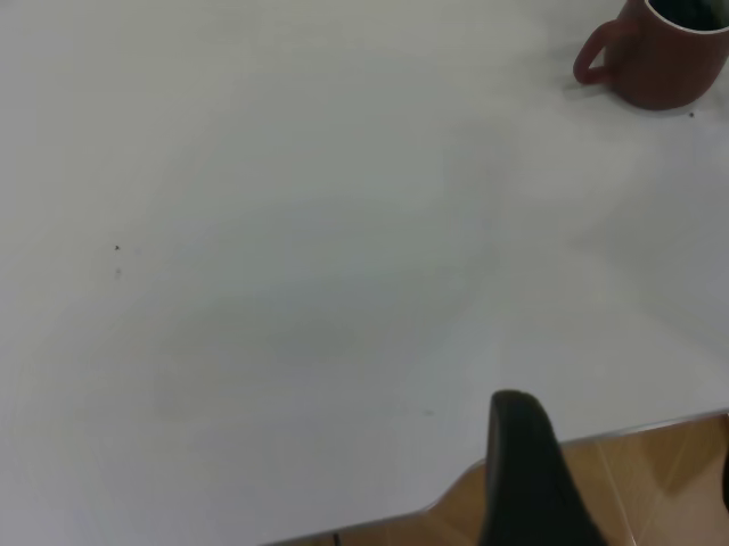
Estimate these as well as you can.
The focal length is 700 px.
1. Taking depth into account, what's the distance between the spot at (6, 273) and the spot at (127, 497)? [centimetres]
19.9 cm
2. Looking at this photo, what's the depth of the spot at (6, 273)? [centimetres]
52.7 cm
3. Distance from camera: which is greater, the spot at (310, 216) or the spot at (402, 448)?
The spot at (310, 216)
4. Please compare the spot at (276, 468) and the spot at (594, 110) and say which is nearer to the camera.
The spot at (276, 468)
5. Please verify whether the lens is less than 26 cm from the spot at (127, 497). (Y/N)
N
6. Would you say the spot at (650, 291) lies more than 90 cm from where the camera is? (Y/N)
N
